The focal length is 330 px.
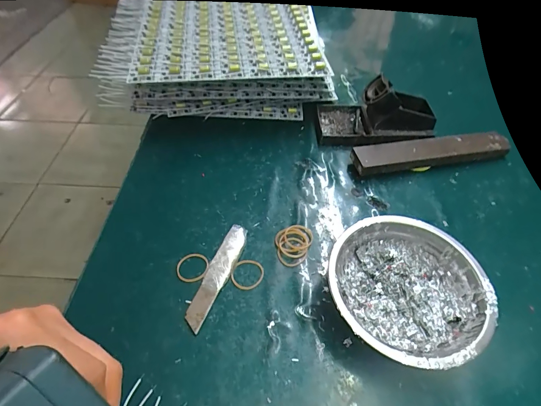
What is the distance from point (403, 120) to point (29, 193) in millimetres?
1401

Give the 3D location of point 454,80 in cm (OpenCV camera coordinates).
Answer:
(30.6, -20.4, 54.9)

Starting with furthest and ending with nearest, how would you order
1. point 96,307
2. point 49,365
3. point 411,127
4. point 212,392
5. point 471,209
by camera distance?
point 411,127
point 471,209
point 96,307
point 212,392
point 49,365

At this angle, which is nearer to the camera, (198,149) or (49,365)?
(49,365)

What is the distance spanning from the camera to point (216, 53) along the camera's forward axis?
42.3 cm

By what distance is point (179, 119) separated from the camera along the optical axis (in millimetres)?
450

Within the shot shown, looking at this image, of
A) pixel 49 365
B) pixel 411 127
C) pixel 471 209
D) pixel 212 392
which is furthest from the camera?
pixel 411 127

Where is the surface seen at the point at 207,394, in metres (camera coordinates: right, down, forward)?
(-0.047, 0.142, 0.245)

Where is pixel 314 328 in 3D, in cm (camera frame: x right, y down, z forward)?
(3.7, 10.6, 27.9)

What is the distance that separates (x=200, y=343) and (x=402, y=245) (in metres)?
0.202

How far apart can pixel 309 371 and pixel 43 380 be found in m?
0.189

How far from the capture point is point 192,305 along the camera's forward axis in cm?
28.9

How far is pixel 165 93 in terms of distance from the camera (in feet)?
1.403

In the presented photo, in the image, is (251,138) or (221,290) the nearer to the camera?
(221,290)

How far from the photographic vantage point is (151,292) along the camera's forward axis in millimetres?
299

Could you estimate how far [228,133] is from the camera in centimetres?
44.6

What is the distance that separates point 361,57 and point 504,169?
0.493m

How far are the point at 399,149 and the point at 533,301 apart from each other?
0.643 ft

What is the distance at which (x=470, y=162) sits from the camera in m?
0.400

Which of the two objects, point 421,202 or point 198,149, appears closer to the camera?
point 421,202

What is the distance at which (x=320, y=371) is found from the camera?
258mm

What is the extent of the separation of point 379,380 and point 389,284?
8.1 cm

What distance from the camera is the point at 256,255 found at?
1.058 feet
